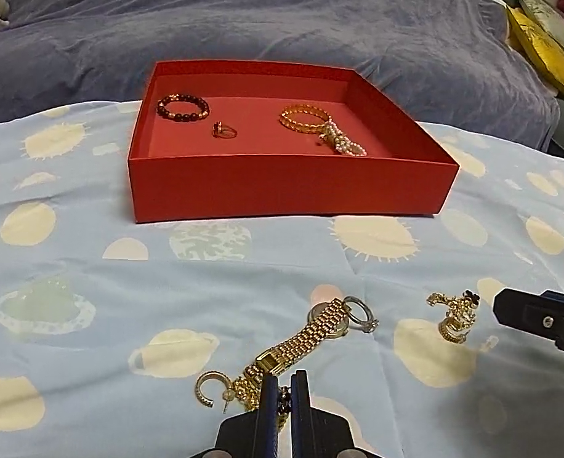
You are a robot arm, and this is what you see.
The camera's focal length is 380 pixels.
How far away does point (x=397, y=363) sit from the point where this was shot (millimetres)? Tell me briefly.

It's about 189 millimetres away.

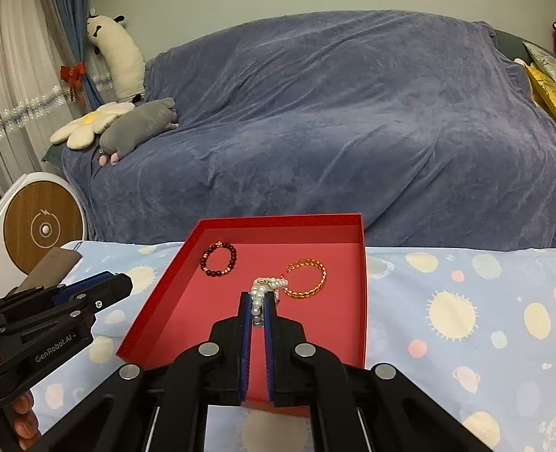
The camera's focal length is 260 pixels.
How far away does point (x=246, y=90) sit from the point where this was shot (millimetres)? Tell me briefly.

It's about 1035 millimetres away.

